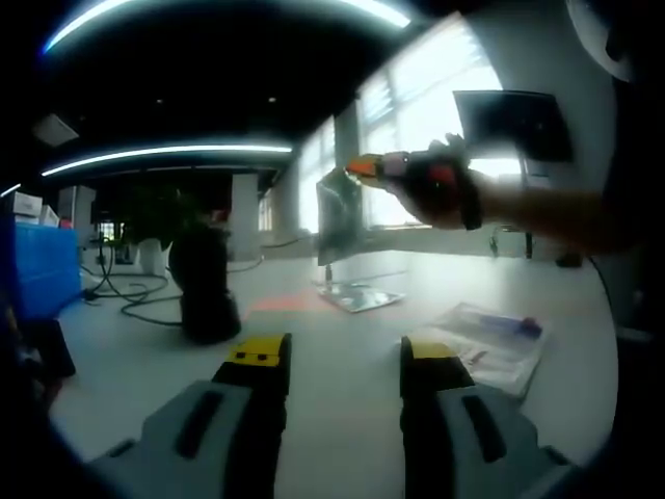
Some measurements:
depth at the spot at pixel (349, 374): 19.5 centimetres.
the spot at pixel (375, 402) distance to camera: 14.7 centimetres.
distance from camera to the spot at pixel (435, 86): 146.0 centimetres.
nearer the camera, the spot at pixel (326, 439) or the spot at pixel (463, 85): The spot at pixel (326, 439).
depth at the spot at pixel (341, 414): 13.6 centimetres.
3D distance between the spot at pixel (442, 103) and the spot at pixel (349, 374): 210.0 centimetres.
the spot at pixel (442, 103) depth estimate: 147.4 centimetres.
